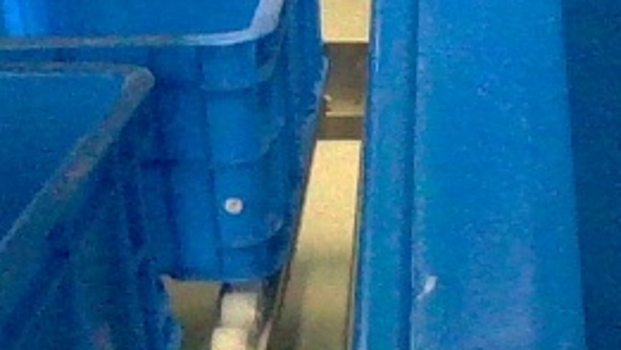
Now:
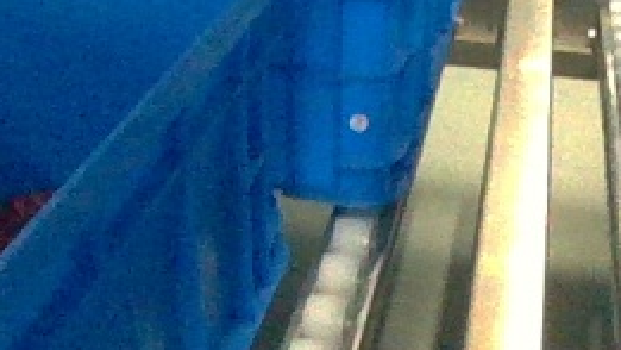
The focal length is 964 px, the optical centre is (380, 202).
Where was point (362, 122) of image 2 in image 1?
[237, 204]
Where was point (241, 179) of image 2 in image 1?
[126, 271]
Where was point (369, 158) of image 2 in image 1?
[248, 236]
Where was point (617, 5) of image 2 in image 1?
hidden
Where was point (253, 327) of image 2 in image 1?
out of view
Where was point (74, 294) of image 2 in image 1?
out of view
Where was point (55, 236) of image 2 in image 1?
out of view
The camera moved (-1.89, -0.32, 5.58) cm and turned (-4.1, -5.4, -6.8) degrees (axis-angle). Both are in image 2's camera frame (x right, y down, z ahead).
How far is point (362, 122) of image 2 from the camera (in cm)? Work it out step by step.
Match in image 1: (237, 204)
Lens distortion: small
With the camera's turn undone = (237, 204) rotated by (4.1, 5.4, 6.8) degrees = (333, 124)
Disparity in x = 333 - 362 = -29 px
Pixels from centre = 333 - 380 = -47 px
Depth = (focal length × move right - pixels from centre × move ahead) / disparity = (964 × (-1.89) - (-47) × 5.58) / (-29) = (-1821.96 - (-262.26)) / (-29) = -1559.7 / (-29) = 53.8 cm
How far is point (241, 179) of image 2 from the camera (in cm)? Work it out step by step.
Match in image 1: (126, 271)
Lens distortion: small
With the camera's turn undone = (126, 271) rotated by (4.1, 5.4, 6.8) degrees = (219, 177)
Disparity in x = 219 - 241 = -22 px
Pixels from centre = 219 - 380 = -161 px
Depth = (focal length × move right - pixels from centre × move ahead) / disparity = (964 × (-1.89) - (-161) × 5.58) / (-22) = (-1821.96 - (-898.38)) / (-22) = -923.58 / (-22) = 42.0 cm
